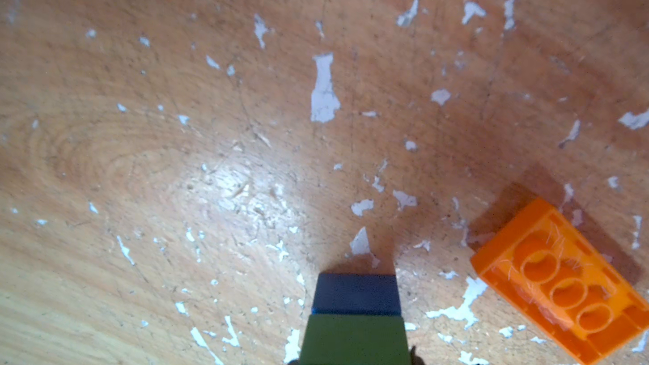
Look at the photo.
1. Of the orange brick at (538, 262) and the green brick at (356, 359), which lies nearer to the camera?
The green brick is closer to the camera.
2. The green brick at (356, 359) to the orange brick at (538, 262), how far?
I'd say 7.0 centimetres.
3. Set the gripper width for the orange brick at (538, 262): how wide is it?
The orange brick at (538, 262): about 3.2 centimetres.
